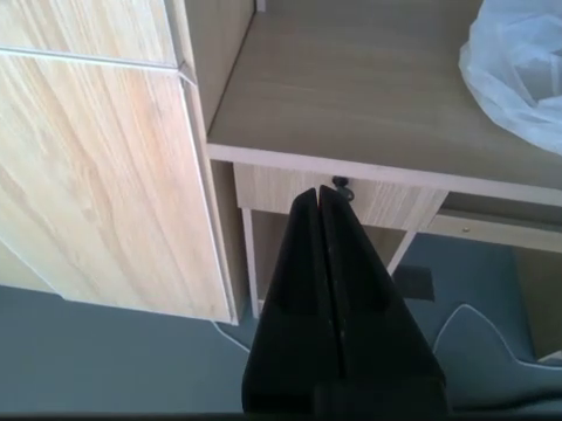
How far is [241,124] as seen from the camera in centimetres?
48.5

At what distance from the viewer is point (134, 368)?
1013 mm

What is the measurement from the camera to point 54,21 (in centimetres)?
34.8

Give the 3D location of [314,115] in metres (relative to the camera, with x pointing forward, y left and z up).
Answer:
(0.502, -0.044, 0.125)

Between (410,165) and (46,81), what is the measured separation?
1.377 ft

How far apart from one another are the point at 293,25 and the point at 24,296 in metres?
1.06

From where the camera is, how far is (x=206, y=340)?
1060 mm

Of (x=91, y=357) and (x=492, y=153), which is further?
(x=91, y=357)

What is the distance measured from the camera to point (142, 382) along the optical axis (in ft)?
3.27

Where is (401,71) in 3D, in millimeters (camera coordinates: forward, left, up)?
(567, -177, 205)

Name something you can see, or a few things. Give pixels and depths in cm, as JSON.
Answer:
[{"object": "bag", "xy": [561, 105], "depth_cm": 45.6}]

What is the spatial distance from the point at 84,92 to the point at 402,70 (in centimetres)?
43.0

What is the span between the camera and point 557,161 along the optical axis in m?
0.48

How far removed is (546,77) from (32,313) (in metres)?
1.29

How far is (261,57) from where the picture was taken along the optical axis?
0.56 metres

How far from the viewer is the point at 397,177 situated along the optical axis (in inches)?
18.54

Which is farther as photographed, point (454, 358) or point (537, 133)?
point (454, 358)

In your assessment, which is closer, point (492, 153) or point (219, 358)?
point (492, 153)
